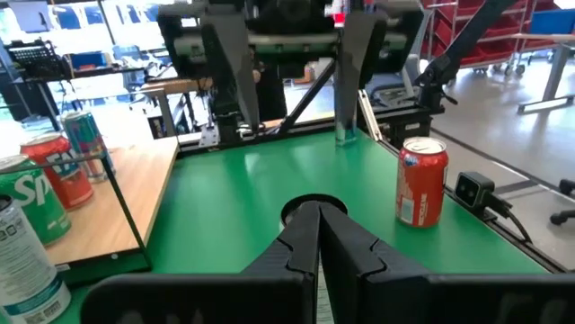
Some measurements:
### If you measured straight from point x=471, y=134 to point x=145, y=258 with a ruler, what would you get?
roughly 3.274 m

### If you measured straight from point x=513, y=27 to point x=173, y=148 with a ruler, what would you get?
roughly 4.843 m

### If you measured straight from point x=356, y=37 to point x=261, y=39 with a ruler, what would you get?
roughly 0.070 m

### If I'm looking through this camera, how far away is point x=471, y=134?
roughly 2.929 m

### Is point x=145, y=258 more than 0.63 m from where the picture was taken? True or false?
false

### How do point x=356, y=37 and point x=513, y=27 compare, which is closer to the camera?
point x=356, y=37

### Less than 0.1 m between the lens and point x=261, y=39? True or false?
false

